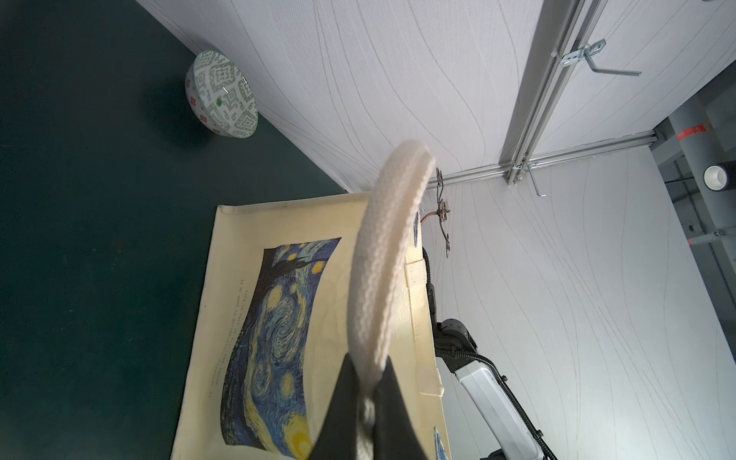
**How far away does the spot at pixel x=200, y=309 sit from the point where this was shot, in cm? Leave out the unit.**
33.9

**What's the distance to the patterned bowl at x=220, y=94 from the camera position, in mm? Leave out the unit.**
404

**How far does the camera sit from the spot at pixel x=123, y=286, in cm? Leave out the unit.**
27.7

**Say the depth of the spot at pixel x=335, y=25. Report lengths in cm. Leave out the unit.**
41.2

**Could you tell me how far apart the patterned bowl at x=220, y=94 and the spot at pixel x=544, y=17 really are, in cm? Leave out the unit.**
52.9

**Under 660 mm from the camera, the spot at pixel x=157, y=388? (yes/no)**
Yes.

